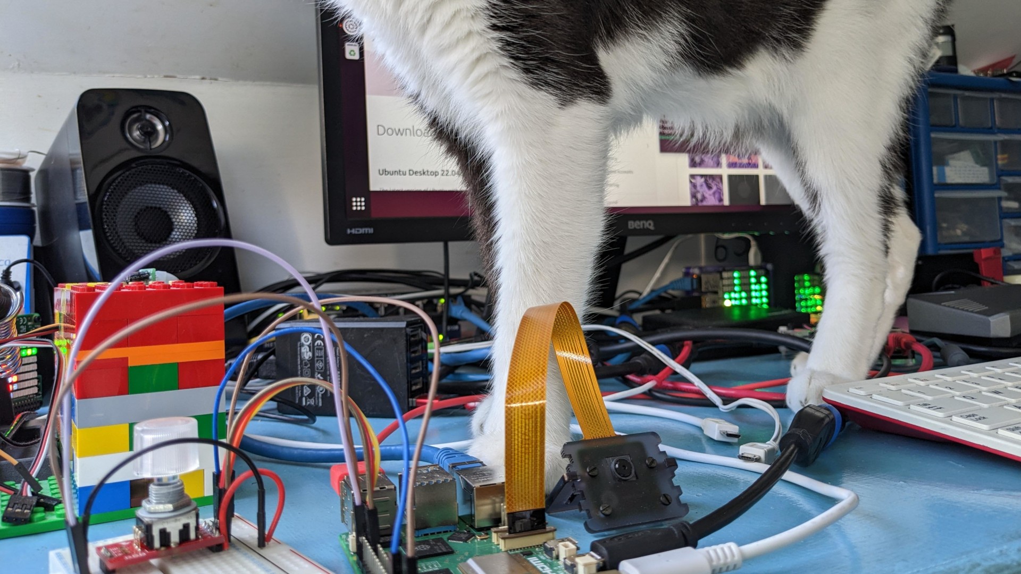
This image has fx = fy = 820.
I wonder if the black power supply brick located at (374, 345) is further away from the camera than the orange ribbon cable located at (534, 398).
yep

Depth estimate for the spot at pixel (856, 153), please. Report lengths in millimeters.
Depth: 478 millimeters.

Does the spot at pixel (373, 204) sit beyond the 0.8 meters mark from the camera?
nope

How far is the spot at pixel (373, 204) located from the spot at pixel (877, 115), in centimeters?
Roughly 32.1 centimeters.

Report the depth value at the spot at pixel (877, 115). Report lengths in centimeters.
Maybe 48.2 centimeters.

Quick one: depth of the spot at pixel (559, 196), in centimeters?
That's 33.5 centimeters.

